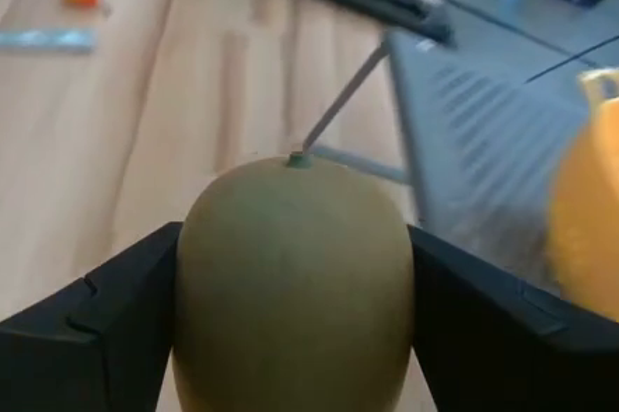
Input: How far left or right should I steer the arm to line up with the olive-green oval fruit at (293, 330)?
Output: 0.4 centimetres left
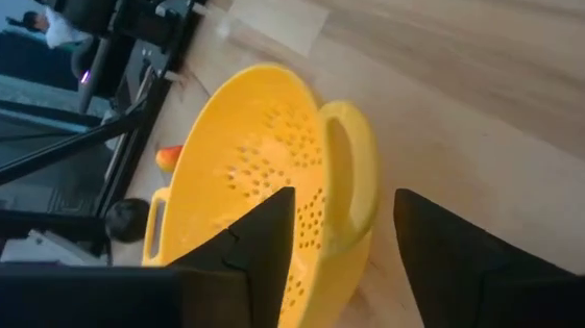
Input: How far left or right should I steer the arm to line up with the yellow colander?
Output: 4.5 centimetres left
